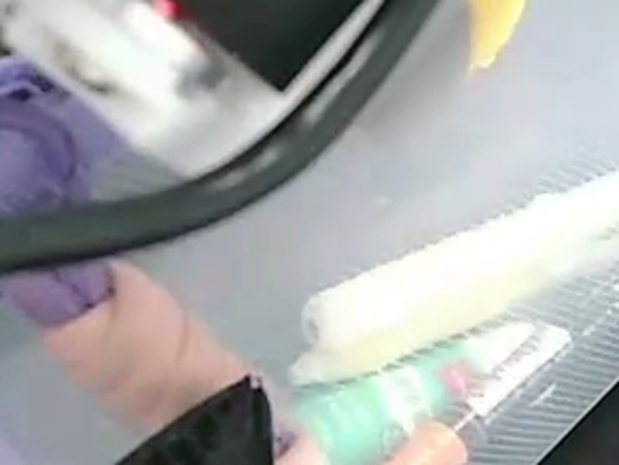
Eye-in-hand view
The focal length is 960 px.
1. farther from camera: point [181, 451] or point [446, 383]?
Between point [181, 451] and point [446, 383], the more distant from the lens is point [446, 383].
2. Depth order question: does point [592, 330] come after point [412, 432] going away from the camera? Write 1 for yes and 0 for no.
1
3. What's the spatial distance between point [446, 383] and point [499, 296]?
The straight-line distance between point [446, 383] and point [499, 296] is 2.4 cm.
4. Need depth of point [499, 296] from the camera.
The image puts point [499, 296] at a depth of 21.8 cm.
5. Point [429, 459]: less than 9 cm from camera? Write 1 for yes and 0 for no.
0
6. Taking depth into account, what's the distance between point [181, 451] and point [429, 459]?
The direct distance between point [181, 451] and point [429, 459] works out to 9.8 cm.
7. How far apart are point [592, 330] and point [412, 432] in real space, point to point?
As the crow flies, point [592, 330] to point [412, 432] is 6.1 cm.
